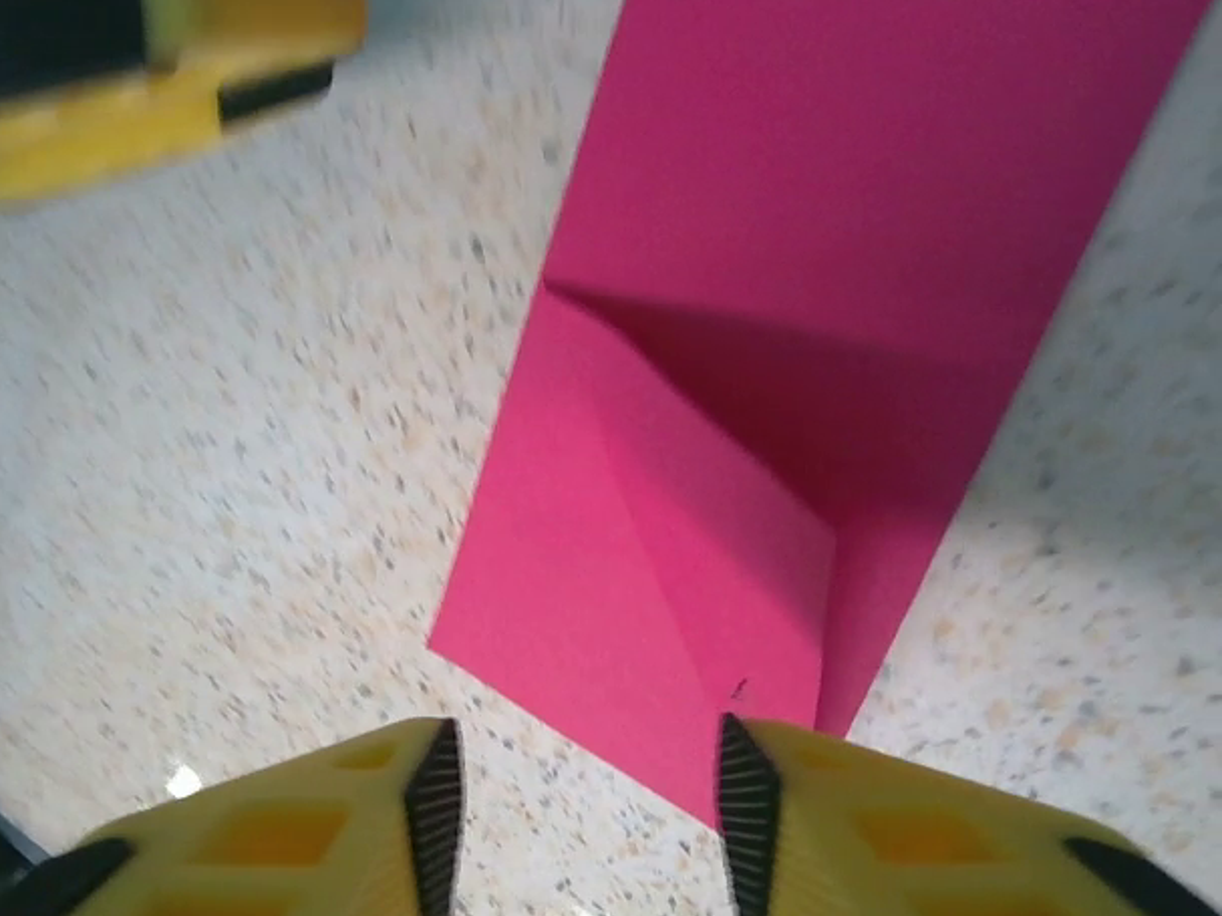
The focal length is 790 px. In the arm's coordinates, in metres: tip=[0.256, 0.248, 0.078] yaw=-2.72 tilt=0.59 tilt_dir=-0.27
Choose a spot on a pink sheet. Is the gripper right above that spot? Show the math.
Pink sheet: at (844, 184)
Spot straight below the gripper: (757, 604)
Error right in the picture ≈ 0.015 m
Error up in the picture ≈ 0.080 m
Picture right, in the arm's axes = (cos(yaw), sin(yaw)) = (cos(-2.72), sin(-2.72)) = (-0.912, -0.409)
Picture up, in the arm's axes = (-sin(yaw), cos(yaw)) = (0.409, -0.912)
Move = error right × picture right + error up × picture up = 0.015 × (-0.912, -0.409) + 0.080 × (0.409, -0.912) = (0.019, -0.079) m
Goal = tip + move = (0.256, 0.248) + (0.019, -0.079) = (0.275, 0.169) m
Distance to move = √(0.019² + (-0.079)²) = 0.081 m
Lined up (within 0.02 m)? 0.081 ≥ 0.02, so no
